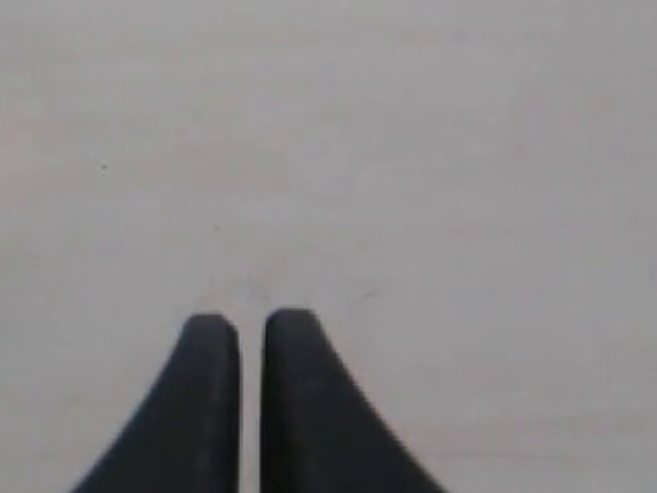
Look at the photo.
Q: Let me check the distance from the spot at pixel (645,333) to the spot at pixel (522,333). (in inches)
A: Approximately 1.5 inches.
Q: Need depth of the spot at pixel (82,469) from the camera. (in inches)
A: Estimated at 12.0 inches.
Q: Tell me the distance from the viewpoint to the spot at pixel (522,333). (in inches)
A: Somewhere near 13.3 inches.
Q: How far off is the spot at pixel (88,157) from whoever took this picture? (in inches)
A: The depth is 16.0 inches.
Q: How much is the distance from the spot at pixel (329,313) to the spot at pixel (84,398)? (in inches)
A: Just about 3.4 inches.
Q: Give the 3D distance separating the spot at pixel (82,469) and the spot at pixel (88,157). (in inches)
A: It's about 5.8 inches.
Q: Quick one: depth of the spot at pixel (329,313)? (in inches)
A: 13.6 inches.
